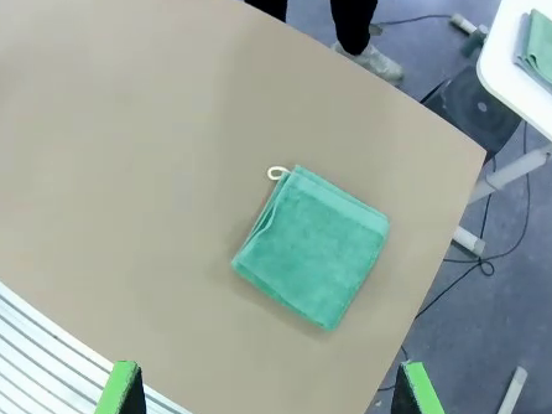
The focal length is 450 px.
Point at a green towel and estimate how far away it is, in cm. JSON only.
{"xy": [311, 249], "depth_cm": 60.7}
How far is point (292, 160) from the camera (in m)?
0.660
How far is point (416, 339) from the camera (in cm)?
155.4
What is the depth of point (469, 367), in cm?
155.9
